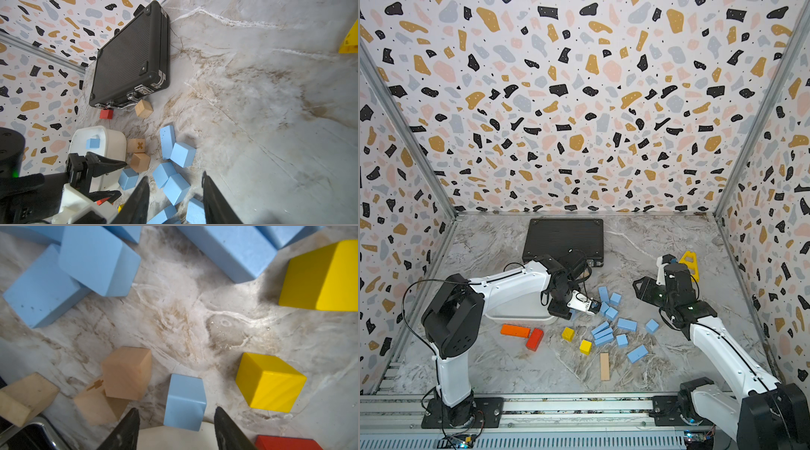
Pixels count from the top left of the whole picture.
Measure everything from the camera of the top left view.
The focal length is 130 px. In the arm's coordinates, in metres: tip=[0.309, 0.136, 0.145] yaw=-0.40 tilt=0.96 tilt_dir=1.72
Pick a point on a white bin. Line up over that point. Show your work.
White bin: at (114, 140)
Where the gripper would land: (227, 168)
Offset right in the picture ≈ -0.258 m
Offset up in the picture ≈ 0.052 m
Picture right, in the arm's axes = (cos(yaw), sin(yaw)) = (cos(-0.40), sin(-0.40)) = (0.921, -0.389)
Picture up, in the arm's axes = (-sin(yaw), cos(yaw)) = (0.389, 0.921)
Move = offset right × picture right + offset up × picture up = -0.258 × (0.921, -0.389) + 0.052 × (0.389, 0.921) = (-0.217, 0.148) m
Goal = tip + move = (0.309, 0.136) + (-0.217, 0.148) = (0.092, 0.284) m
Length of the move = √((-0.217)² + 0.148²) = 0.263 m
Lined up before moving (within 0.02 m)? 0.263 ≥ 0.02, so no
